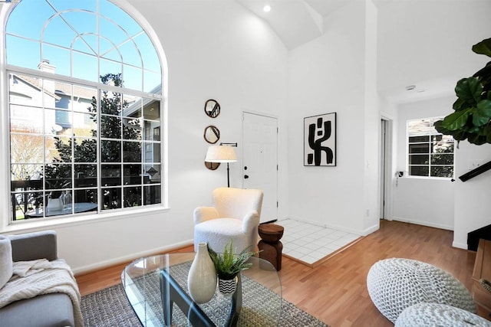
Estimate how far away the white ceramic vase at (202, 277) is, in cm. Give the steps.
Opposite edges: (202, 242), (202, 304)
Actual size ≈ 34.2 cm
Size in the image = 304 - 242 = 62 px
Focal length ≈ 220 px
Depth = focal length · actual size / size in the image = 220 · 34.2 / 62 = 121.4 cm
